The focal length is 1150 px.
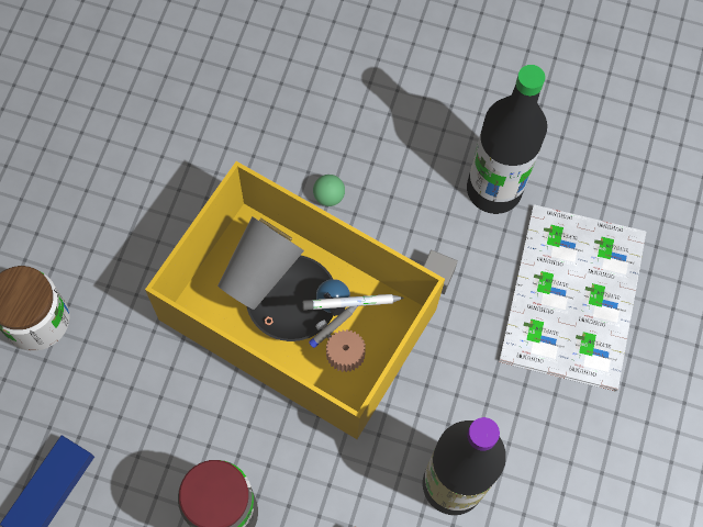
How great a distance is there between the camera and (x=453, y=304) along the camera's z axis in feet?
4.925

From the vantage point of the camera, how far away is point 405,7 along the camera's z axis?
1.658 metres

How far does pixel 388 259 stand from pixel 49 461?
48.1 cm

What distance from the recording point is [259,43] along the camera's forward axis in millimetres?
1633

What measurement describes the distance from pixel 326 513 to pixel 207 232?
0.382m

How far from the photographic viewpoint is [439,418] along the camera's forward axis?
4.749 feet

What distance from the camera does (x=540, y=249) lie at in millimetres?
1519

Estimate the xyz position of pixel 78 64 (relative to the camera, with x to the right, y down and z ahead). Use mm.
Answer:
(-385, -281, 1616)

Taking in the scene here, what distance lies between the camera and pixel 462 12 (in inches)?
65.22

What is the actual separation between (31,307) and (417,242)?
50.5 centimetres

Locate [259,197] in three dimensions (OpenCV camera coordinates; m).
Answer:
(-0.119, -0.086, 1.485)

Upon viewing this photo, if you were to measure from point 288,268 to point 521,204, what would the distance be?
0.339m

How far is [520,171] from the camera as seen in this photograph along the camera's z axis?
56.20 inches

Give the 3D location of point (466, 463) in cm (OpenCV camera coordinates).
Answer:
(12.0, 20.9, 120.0)

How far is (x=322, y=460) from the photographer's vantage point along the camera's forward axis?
142.6cm

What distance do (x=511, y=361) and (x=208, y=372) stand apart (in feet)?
1.266

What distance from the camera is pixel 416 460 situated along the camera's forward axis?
142.9 cm

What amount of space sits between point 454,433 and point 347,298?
25.0cm
